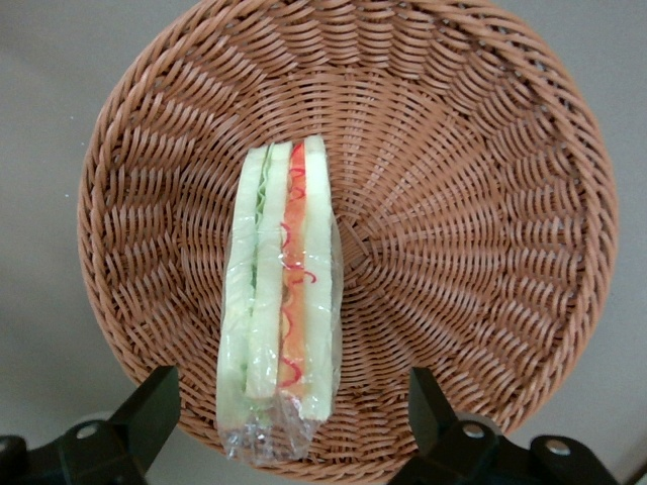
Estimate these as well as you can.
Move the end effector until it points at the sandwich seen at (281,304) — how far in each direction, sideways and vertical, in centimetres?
0.7 to the left, 2.6 up

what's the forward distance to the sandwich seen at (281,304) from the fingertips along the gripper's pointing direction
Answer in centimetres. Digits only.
1.4

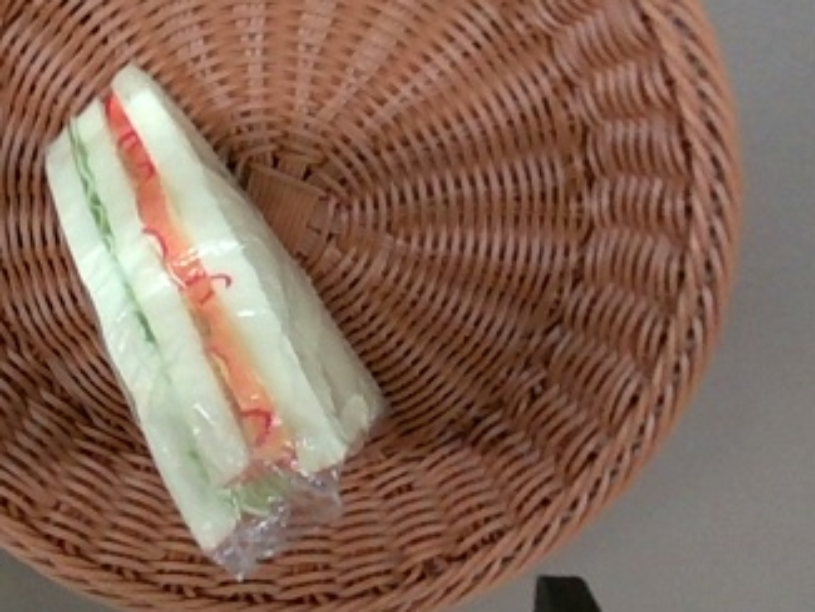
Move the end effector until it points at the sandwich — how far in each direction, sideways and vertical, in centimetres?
2.5 to the left, 2.7 up

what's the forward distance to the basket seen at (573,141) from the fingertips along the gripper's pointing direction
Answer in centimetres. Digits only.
18.7

